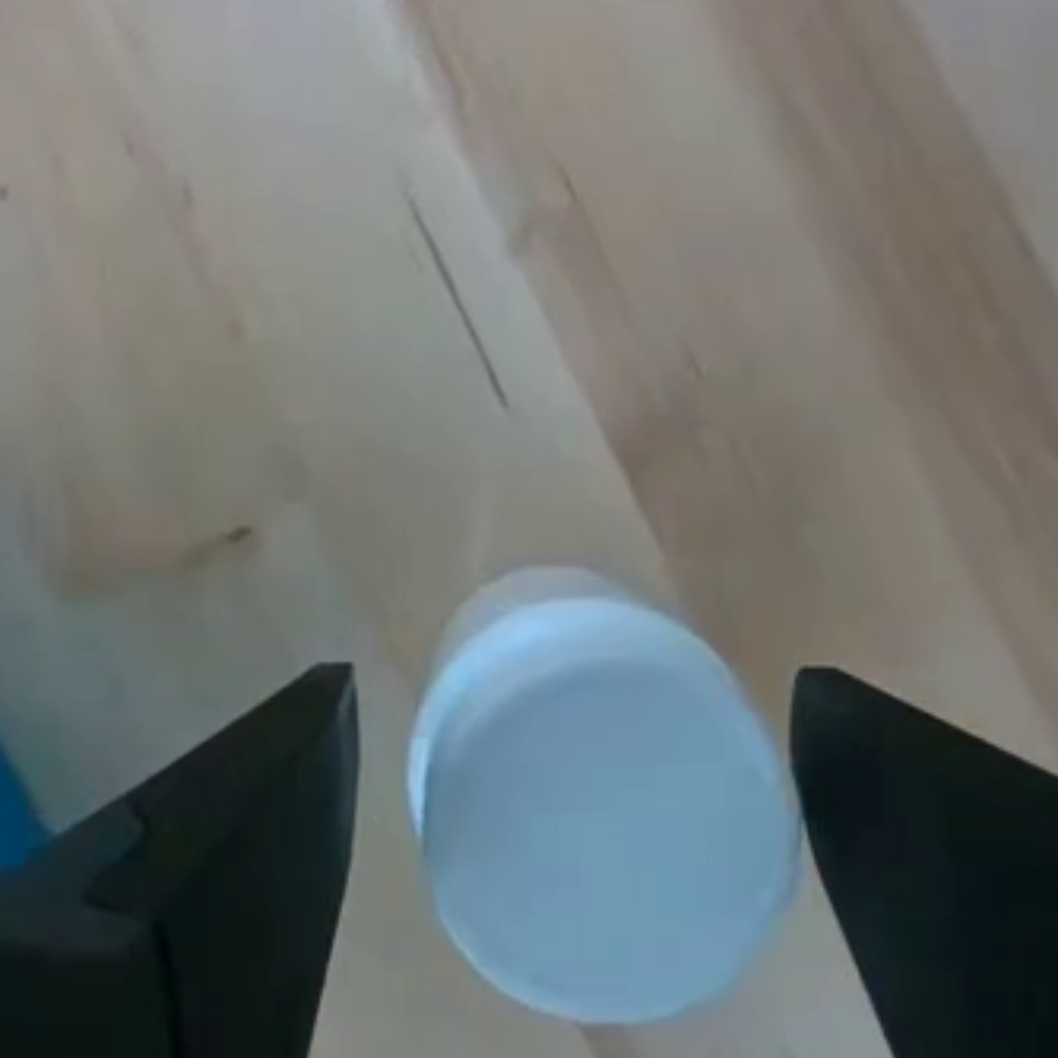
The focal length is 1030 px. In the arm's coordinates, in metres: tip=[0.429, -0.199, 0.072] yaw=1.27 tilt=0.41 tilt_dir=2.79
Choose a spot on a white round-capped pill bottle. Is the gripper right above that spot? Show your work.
White round-capped pill bottle: pixel (597, 793)
Where the gripper would land: (581, 711)
Offset right in the picture ~ 0.000 m
Offset up in the picture ~ -0.006 m
Picture right, in the arm's axes = (cos(yaw), sin(yaw)) = (cos(1.27), sin(1.27)) = (0.296, 0.955)
Picture up, in the arm's axes = (-sin(yaw), cos(yaw)) = (-0.955, 0.296)
Move = offset right * picture right + offset up * picture up = 0.000 * (0.296, 0.955) + (-0.006) * (-0.955, 0.296) = (0.006, -0.002) m
New position = tip + move = (0.429, -0.199) + (0.006, -0.002) = (0.435, -0.201) m
Distance to move = sqrt(0.006**2 + (-0.002)**2) = 0.006 m
Lined up (within 0.02 m)? 0.006 < 0.02, so yes
